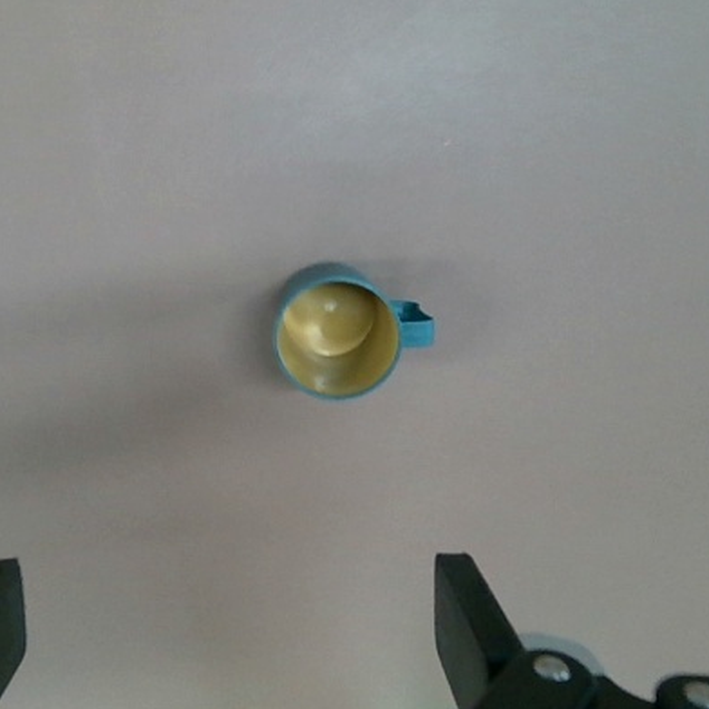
State whether the cup appears left or right of the gripper. Tell me briefly.
Answer: Right, I think.
If the hand keeps moving straight where it points, how far until the fingertips are level with the cup? No need to be exact. Tell me briefly.
Answer: That'd be 37 centimetres.
